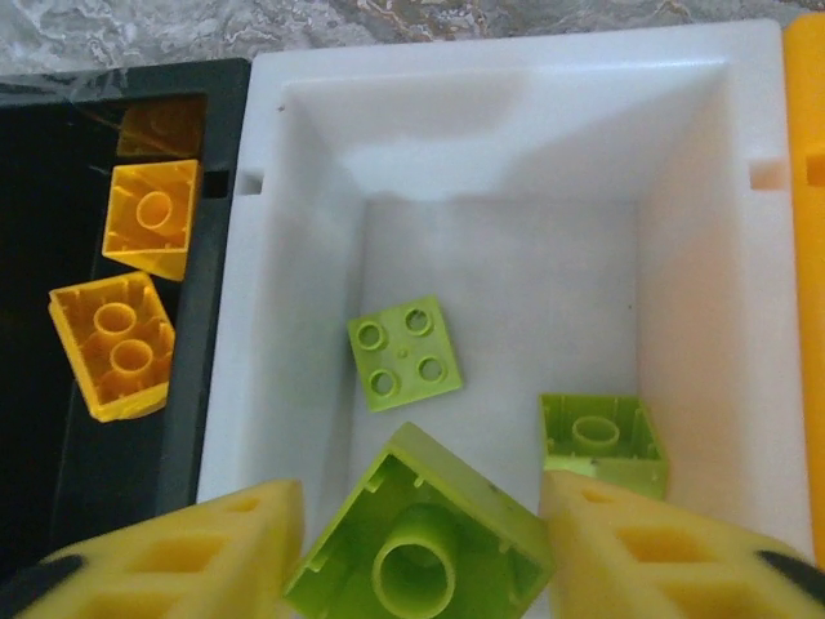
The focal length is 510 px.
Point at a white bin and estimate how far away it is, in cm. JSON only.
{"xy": [583, 187], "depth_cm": 16.8}
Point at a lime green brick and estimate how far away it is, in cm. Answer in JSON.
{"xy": [402, 348], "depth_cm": 16.3}
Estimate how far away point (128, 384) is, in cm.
17.3
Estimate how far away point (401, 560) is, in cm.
9.1
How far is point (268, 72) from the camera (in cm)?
12.4
